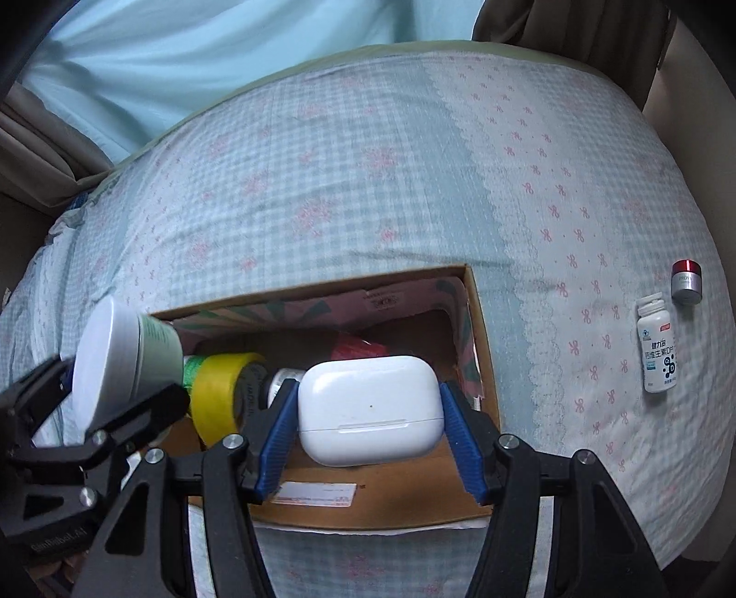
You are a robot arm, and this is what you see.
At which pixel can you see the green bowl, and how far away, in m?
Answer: not in view
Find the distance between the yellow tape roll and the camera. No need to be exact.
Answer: 0.18 meters
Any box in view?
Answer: yep
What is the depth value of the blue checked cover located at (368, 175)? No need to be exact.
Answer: 0.29 meters
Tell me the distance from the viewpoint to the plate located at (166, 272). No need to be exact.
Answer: no plate in view
